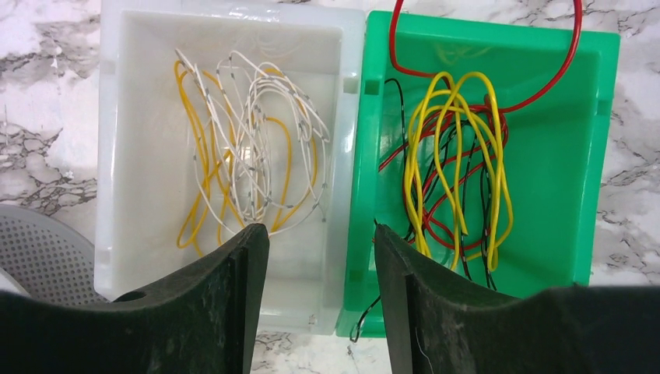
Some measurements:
### Please tell me the depth of the green bin at (560, 155) as seen from the camera. Tell me briefly.
Depth: 17.7 cm.

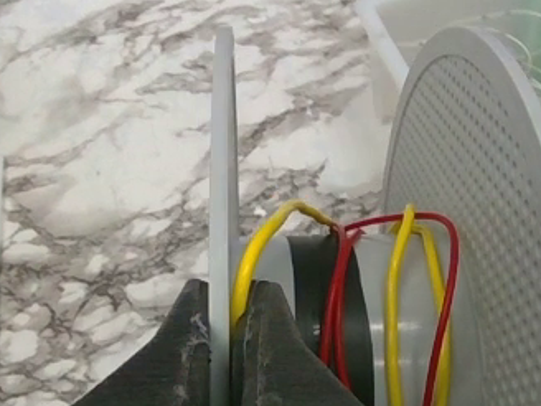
### Please tell me the depth of the grey spool at (480, 248) as seen from the camera. Tell me briefly.
Depth: 16.3 cm.

